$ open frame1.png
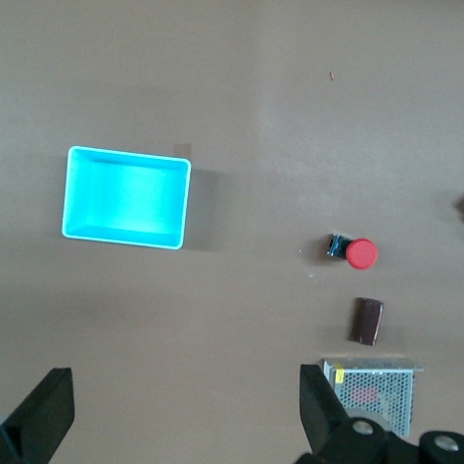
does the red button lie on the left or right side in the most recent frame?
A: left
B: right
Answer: B: right
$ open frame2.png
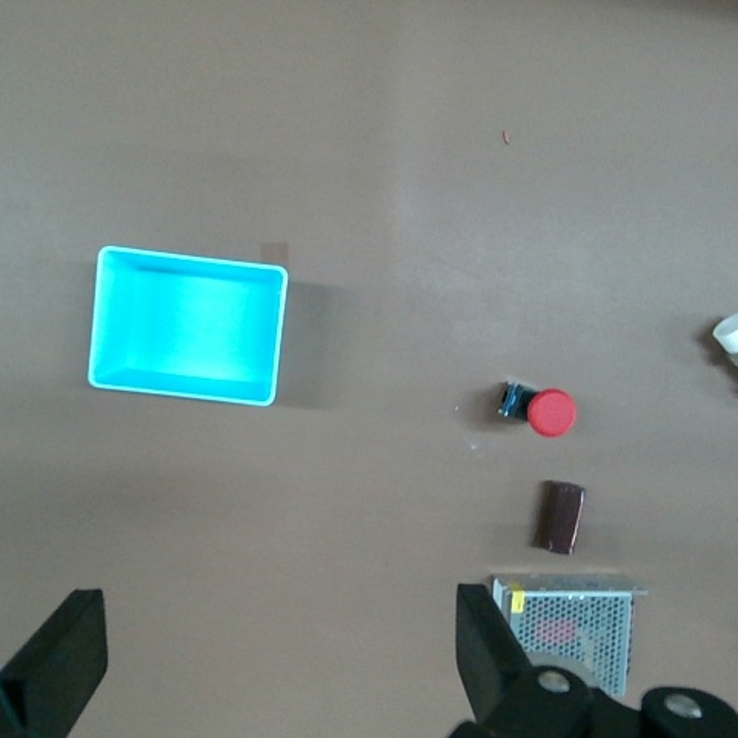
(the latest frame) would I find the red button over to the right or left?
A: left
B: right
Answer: B: right
